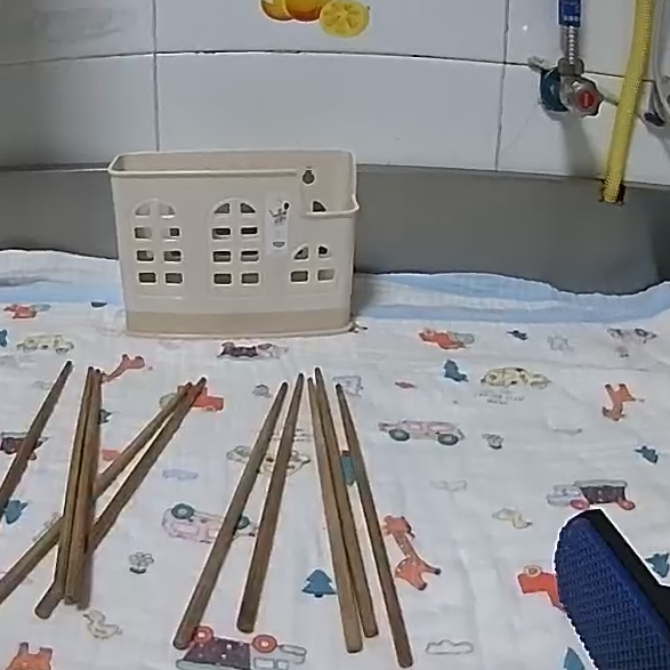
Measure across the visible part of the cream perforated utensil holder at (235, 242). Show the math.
Real size ≈ 18.9 cm
Edges: (119, 245), (354, 241)
Size in the image = sqrt((354 - 119)^2 + (245 - 241)^2) = 235 px
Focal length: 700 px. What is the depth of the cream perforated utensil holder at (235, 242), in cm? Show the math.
Depth = focal length * real size / size in the image = 700 * 18.9 / 235 = 56.3 cm
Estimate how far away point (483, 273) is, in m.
0.681
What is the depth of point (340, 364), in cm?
54.6
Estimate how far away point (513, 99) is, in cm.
62.8
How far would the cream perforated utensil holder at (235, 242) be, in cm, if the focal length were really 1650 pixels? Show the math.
Depth = focal length * real size / size in the image = 1650 * 18.9 / 235 = 132.7 cm
